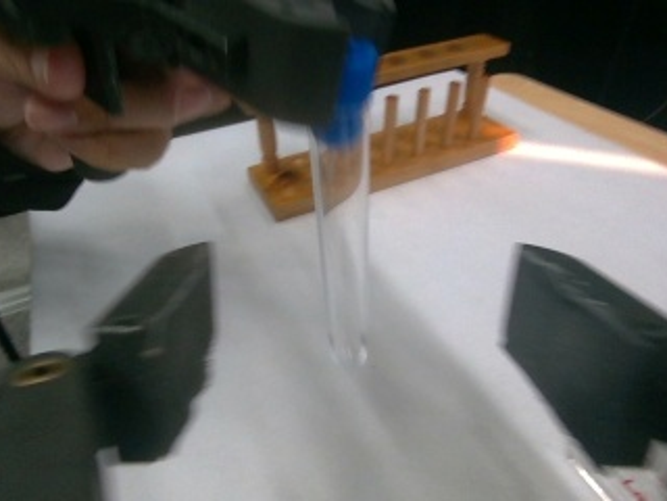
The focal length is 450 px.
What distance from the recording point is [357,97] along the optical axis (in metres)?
0.097

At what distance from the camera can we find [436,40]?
1.376 m

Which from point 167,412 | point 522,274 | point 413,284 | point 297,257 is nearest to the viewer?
point 167,412

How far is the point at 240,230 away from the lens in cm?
34.6

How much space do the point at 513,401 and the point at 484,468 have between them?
0.132 feet

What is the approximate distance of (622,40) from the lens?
4.176 ft

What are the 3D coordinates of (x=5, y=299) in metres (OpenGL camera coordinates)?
(-0.892, -0.133, -1.189)

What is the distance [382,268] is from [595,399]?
232 mm

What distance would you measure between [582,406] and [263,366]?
194mm

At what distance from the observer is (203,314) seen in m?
0.084

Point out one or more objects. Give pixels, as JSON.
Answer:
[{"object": "tube", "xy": [340, 241]}]

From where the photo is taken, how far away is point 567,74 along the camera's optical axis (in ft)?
4.573

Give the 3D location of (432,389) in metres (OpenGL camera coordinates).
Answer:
(0.052, -0.072, -0.239)

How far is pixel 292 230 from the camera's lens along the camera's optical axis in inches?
13.55

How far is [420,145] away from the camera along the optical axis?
0.383 m

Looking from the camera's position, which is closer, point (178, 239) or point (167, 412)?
point (167, 412)

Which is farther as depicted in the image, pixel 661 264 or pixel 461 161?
pixel 461 161
